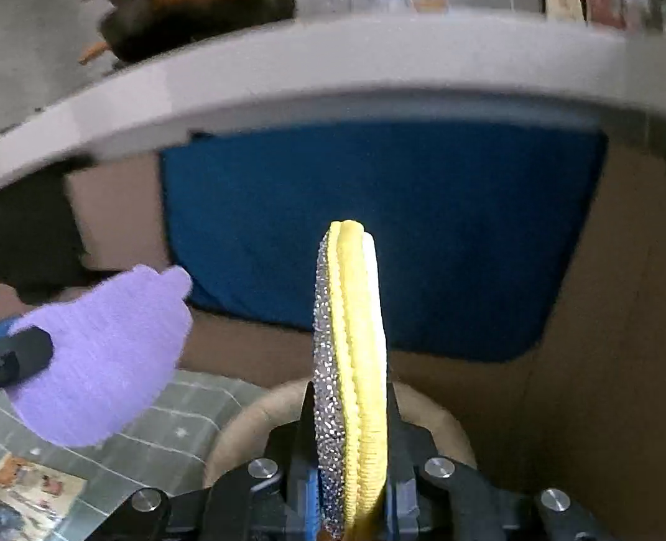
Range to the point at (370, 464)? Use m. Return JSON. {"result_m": 0.075}
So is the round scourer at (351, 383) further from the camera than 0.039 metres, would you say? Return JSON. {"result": true}
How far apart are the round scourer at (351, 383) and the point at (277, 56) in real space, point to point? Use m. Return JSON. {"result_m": 0.243}
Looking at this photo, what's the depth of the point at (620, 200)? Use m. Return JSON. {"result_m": 0.232}
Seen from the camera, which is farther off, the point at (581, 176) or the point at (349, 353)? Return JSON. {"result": "point at (581, 176)"}
